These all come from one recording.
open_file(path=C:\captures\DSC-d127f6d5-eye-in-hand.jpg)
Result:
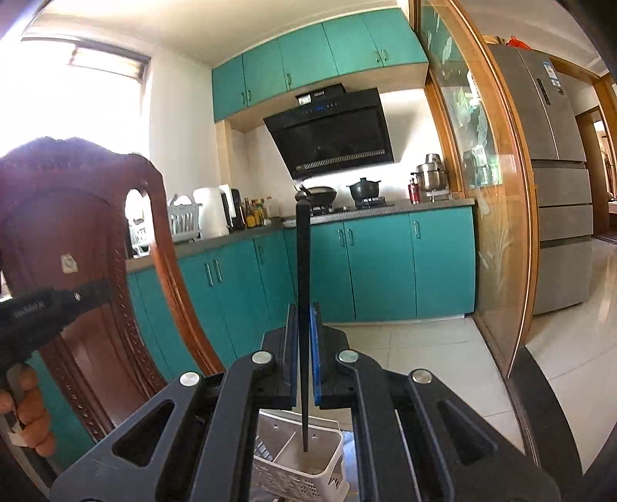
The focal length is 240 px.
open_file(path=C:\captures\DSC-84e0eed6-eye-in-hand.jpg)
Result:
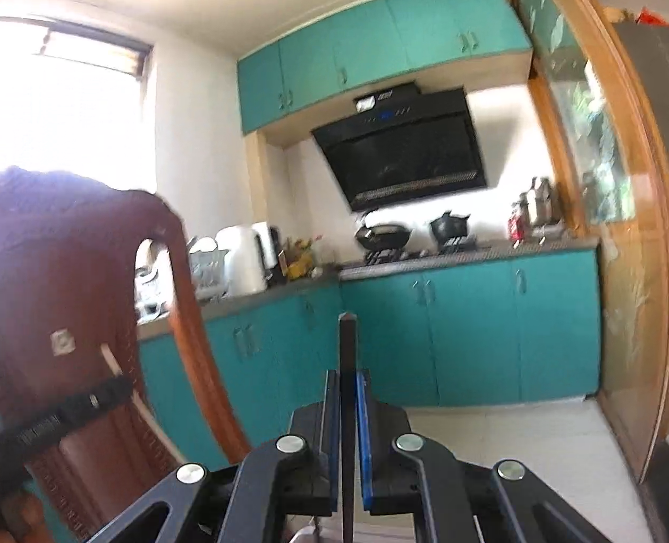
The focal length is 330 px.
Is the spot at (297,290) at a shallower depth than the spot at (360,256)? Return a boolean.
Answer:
true
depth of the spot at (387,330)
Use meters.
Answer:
1.56
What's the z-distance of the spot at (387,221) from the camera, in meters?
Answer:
2.01
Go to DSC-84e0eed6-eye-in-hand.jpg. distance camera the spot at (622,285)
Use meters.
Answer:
0.88
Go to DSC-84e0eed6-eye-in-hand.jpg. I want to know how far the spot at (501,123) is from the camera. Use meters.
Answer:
1.67
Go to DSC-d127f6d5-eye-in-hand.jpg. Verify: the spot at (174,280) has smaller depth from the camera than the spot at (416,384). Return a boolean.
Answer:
false
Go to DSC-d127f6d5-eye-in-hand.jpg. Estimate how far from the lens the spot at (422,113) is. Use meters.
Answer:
1.57
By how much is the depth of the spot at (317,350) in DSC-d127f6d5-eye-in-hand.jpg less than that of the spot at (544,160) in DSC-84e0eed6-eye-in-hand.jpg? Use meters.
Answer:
1.48
